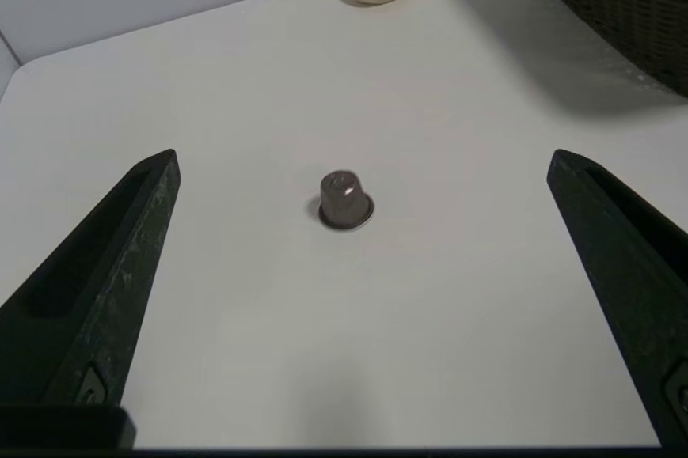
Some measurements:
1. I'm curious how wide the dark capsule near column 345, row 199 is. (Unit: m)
0.033 m
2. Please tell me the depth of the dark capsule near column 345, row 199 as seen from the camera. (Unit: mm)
309 mm
